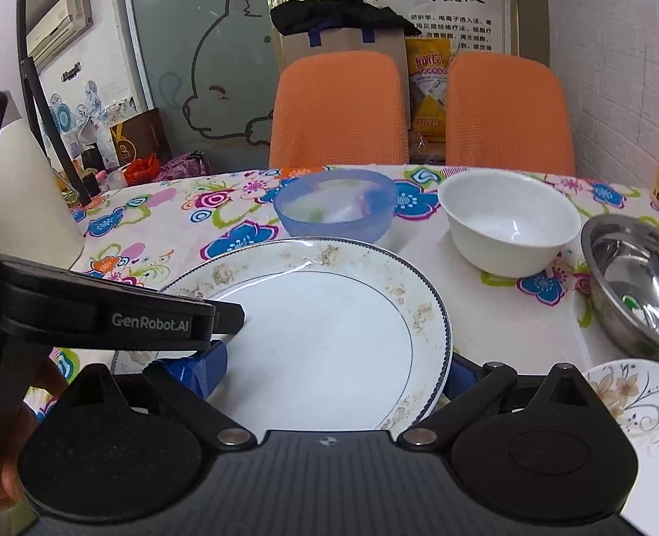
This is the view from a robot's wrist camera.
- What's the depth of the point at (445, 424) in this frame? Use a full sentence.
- From the lens, the point at (445, 424) is about 61 millimetres away.
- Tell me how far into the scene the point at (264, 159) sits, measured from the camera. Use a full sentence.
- From the viewpoint of this photo, the point at (264, 159) is 1449 millimetres away.
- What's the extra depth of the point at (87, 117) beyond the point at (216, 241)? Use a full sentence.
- The additional distance from the camera to the point at (87, 117), beyond the point at (216, 241), is 1120 millimetres.
